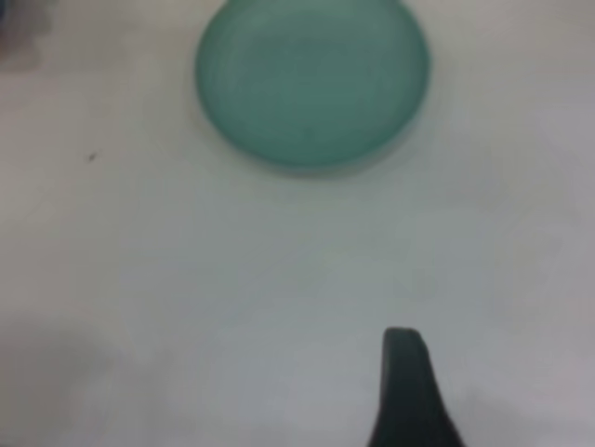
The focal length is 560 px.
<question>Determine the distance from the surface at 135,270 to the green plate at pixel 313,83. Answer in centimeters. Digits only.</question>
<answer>22.1</answer>
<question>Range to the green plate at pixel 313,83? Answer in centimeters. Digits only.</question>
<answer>49.7</answer>
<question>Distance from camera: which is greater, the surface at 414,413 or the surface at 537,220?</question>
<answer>surface at 537,220</answer>
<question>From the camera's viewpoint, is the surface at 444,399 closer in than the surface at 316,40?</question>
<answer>yes</answer>
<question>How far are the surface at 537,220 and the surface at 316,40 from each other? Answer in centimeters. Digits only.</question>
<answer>24.4</answer>
